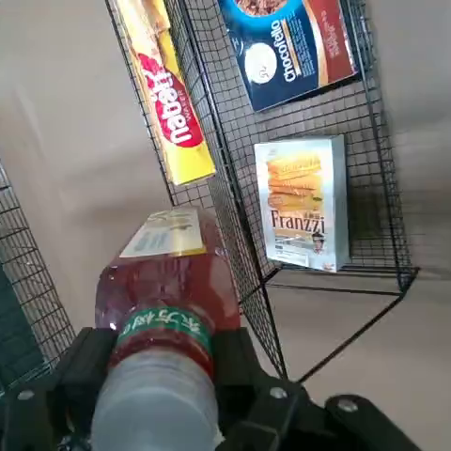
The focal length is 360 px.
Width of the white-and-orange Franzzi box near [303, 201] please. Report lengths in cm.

Around 10.3 centimetres

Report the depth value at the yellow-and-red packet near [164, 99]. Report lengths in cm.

Around 28.4 centimetres

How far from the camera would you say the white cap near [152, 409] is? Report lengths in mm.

Around 97 millimetres

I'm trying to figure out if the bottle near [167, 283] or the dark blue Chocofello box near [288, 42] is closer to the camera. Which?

The bottle

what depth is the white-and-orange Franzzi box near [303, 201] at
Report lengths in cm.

Around 42.6 centimetres

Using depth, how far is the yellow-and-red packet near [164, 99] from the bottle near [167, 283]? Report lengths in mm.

Around 180 millimetres

